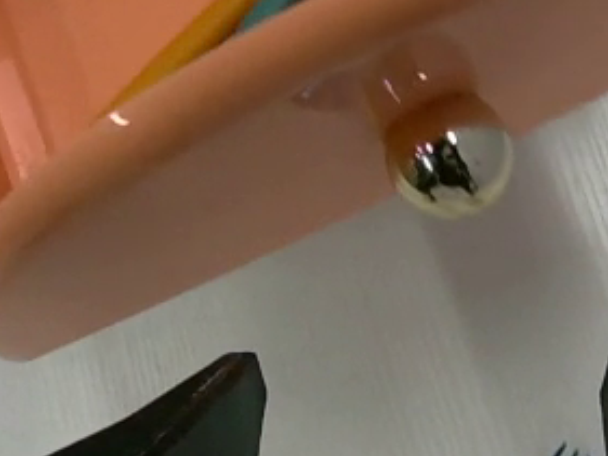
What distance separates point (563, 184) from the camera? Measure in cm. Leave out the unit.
34.5

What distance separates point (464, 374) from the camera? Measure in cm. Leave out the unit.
33.6

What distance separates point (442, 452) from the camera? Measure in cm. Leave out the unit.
33.1

